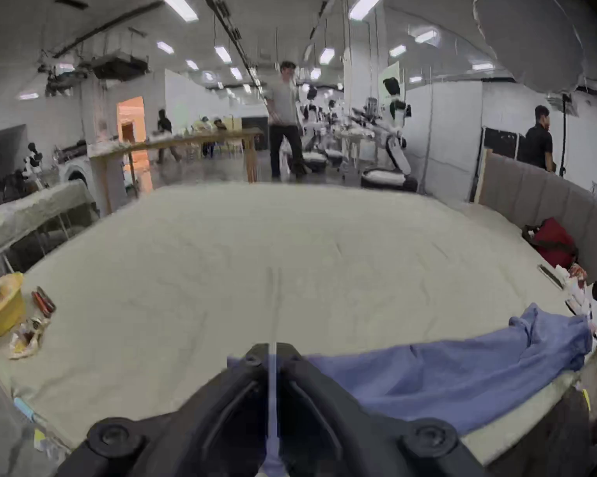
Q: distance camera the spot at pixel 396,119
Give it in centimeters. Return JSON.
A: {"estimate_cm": 214.0}
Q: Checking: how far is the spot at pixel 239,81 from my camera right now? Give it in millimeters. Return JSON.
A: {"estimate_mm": 6116}
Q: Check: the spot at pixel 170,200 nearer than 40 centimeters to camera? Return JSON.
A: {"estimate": false}
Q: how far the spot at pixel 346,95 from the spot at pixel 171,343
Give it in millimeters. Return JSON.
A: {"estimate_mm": 6385}
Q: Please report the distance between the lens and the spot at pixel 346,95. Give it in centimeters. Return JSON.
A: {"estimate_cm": 505.9}
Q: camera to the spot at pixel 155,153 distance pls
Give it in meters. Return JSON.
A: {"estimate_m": 5.608}
